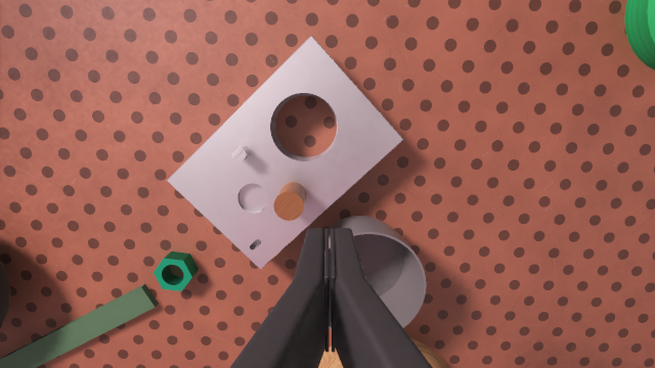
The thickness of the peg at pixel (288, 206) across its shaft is 1.8 centimetres.
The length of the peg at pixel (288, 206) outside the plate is 3.1 centimetres.
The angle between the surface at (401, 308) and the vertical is 2 deg.
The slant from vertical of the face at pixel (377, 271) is 90 deg.
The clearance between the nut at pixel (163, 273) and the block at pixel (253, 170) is 4.2 centimetres.
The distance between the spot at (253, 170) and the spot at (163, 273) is 11.3 centimetres.
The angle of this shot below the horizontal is 79 deg.
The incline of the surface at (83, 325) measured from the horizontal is 1 deg.
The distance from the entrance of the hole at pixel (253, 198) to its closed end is 0.4 centimetres.
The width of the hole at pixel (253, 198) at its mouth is 2.1 centimetres.
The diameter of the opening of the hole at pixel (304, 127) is 4.5 centimetres.
